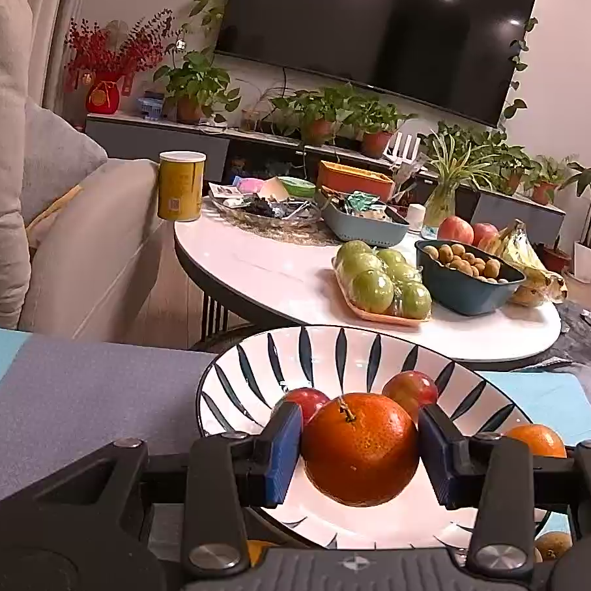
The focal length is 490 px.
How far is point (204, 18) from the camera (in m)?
2.007
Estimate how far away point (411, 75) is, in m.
2.432
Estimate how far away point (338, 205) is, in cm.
99.1
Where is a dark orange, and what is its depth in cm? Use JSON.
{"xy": [359, 450], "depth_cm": 13.0}
